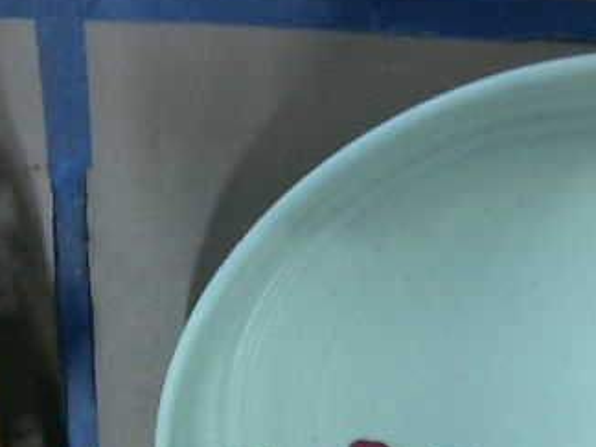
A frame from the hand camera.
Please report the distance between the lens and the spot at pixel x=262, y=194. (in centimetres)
19.4
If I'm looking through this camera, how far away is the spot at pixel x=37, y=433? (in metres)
0.221
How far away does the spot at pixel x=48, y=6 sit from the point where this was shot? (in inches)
7.0
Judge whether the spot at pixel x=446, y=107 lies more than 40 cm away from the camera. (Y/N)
N
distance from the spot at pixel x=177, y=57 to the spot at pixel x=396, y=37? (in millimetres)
45
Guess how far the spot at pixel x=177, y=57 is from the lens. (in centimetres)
18.1
